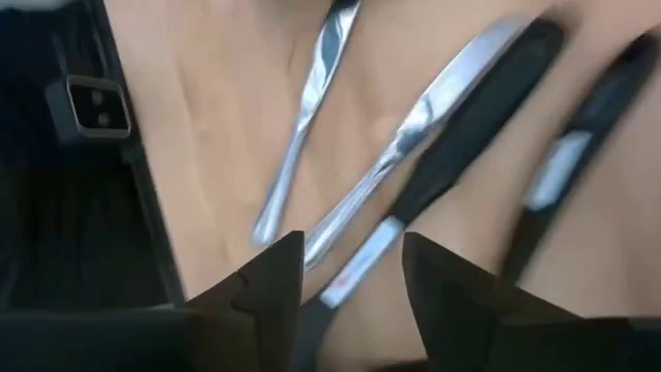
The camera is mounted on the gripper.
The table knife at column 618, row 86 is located 16.2 centimeters from the end effector's fingertips.
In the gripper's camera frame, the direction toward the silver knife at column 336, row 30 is up.
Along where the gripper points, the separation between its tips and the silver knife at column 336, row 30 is 15.3 centimeters.
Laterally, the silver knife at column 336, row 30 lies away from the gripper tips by 0.5 centimeters to the left.
